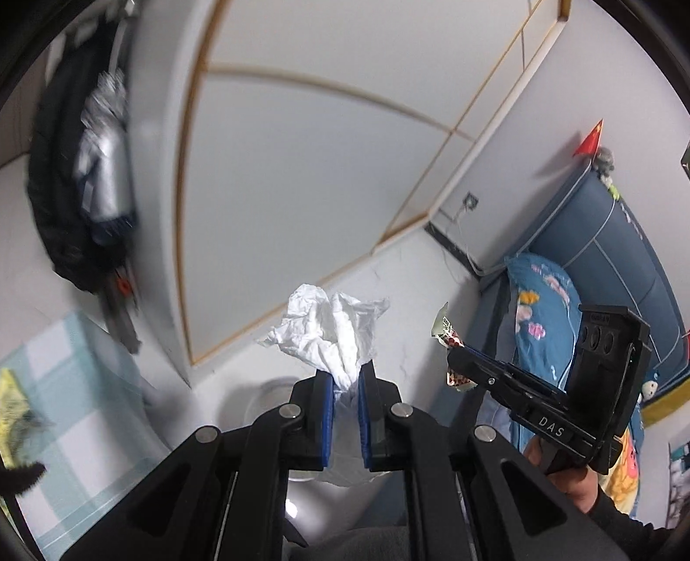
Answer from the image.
> I'm trying to figure out how much farther back the patterned pillow near <540, 301> is than the crumpled white tissue near <329, 334>. Any idea?
547 mm
> Depth reading at pixel <426, 212>?
1514 mm
> Pixel <507, 184> nearer to the lens than pixel <270, 432>? True or false?
false
> how far past pixel <327, 117> is pixel <566, 232>, depth-wise
636 mm
> How far back from the lens is pixel <236, 355>?
678 mm
> Tell me the distance from the camera to pixel <316, 251>.
608 mm
